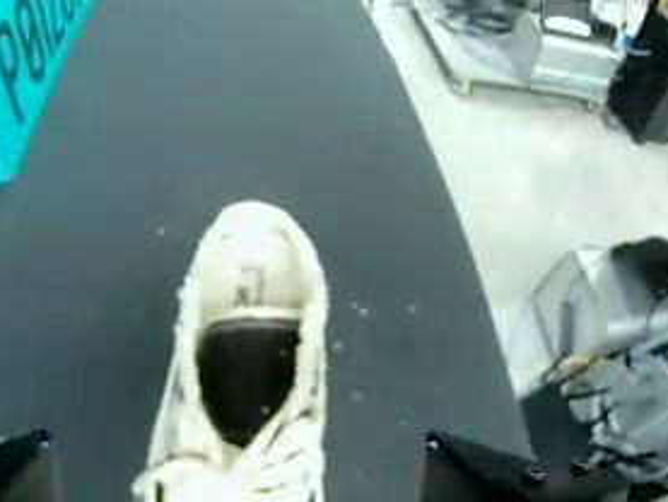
- the spot at pixel <505, 59> camera distance: 196.3 cm
- the shoe located at <232, 423> camera distance: 23.9 cm
- the spot at pixel <531, 355> camera distance: 109.7 cm
- the spot at pixel <408, 450> camera distance: 30.9 cm
- the spot at pixel <551, 109> camera distance: 191.0 cm
- the spot at pixel <485, 25> camera distance: 211.6 cm
- the spot at pixel <522, 346> depth (from camera): 111.3 cm
